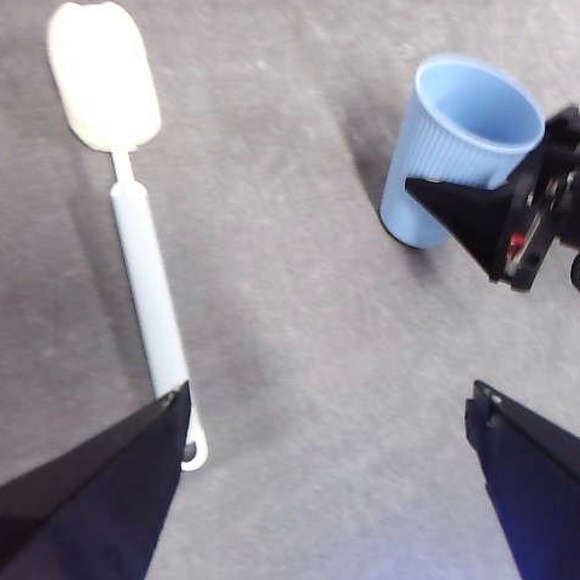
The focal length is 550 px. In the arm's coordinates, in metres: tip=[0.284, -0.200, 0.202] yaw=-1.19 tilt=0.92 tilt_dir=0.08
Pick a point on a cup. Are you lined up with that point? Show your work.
Cup: at (473, 123)
Where the gripper would land, going straight down: (199, 505)
Gap right in the image ~ 0.144 m
Gap up in the image ~ 0.242 m
Image right, in the arm's axes = (cos(yaw), sin(yaw)) = (cos(-1.19), sin(-1.19)) = (0.372, -0.928)
Image up, in the arm's axes = (-sin(yaw), cos(yaw)) = (0.928, 0.372)
Move = gap right * image right + gap up * image up = 0.144 * (0.372, -0.928) + 0.242 * (0.928, 0.372) = (0.278, -0.044) m
Target = tip + move = (0.284, -0.200) + (0.278, -0.044) = (0.562, -0.244) m
Distance to move = sqrt(0.278**2 + (-0.044)**2) = 0.281 m
Lined up (within 0.02 m)? 0.281 >= 0.02, so no
